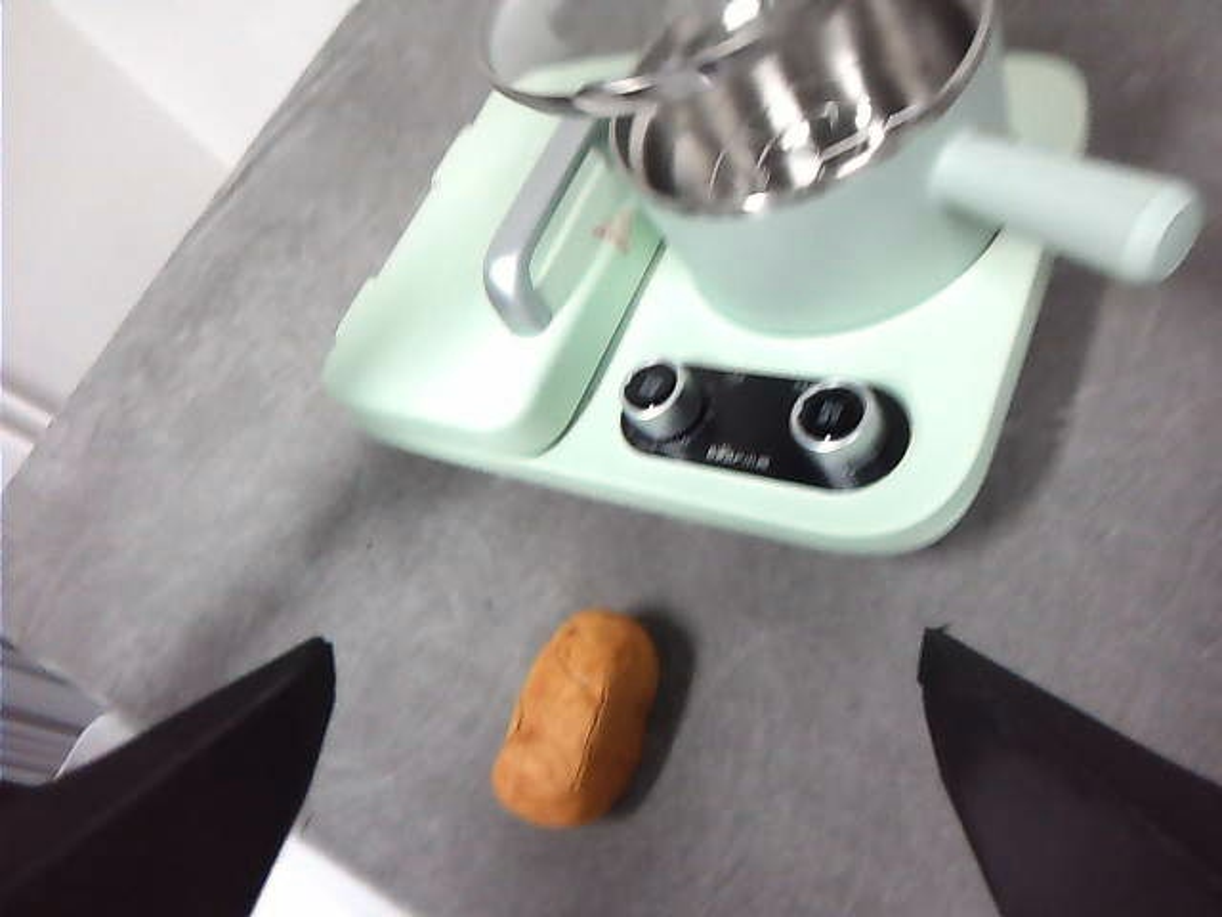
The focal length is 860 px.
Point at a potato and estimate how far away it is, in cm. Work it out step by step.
Location: (573, 717)
Edge pixels: (544, 826), (621, 613)
Apparent size = √((621 − 544)² + (826 − 613)²) = 226 px
Physical size ≈ 9.1 cm
Depth = focal length × physical size / apparent size = 860 × 9.1 / 226 = 34.6 cm
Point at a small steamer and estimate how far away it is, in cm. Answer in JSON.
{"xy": [812, 184], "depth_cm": 30.0}
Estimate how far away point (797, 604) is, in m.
0.38
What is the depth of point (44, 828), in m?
0.07
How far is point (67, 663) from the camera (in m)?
0.61
